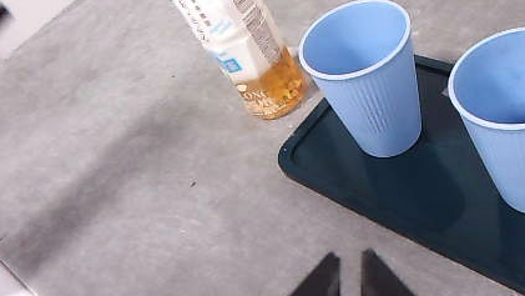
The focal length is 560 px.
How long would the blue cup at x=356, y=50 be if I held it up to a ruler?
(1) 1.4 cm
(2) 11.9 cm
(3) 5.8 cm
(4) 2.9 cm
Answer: 2
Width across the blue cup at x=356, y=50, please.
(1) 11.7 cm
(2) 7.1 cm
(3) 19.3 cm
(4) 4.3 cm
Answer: 2
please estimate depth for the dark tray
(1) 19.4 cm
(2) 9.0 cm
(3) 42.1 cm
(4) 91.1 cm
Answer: 3
